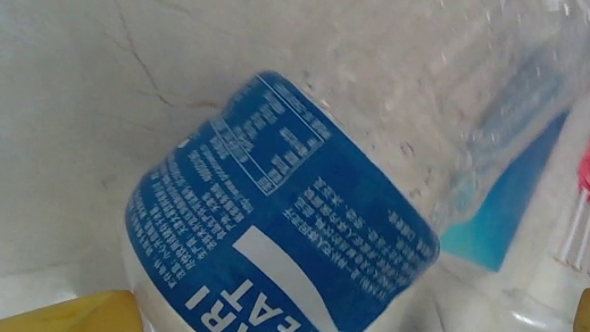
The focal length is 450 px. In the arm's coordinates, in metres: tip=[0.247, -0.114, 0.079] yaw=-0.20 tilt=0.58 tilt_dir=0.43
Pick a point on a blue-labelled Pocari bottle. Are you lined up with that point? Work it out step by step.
Blue-labelled Pocari bottle: pixel (280, 224)
Spot straight below the gripper: (356, 314)
Error right in the image ≈ -0.017 m
Error up in the image ≈ 0.023 m
Image right, in the arm's axes = (cos(yaw), sin(yaw)) = (cos(-0.20), sin(-0.20)) = (0.980, -0.199)
Image up, in the arm's axes = (-sin(yaw), cos(yaw)) = (0.199, 0.980)
Move = error right × image right + error up × image up = -0.017 × (0.980, -0.199) + 0.023 × (0.199, 0.980) = (-0.012, 0.026) m
Goal = tip + move = (0.247, -0.114) + (-0.012, 0.026) = (0.235, -0.088) m
Length of the move = √((-0.012)² + 0.026²) = 0.029 m
Lined up (within 0.02 m)? 0.029 ≥ 0.02, so no
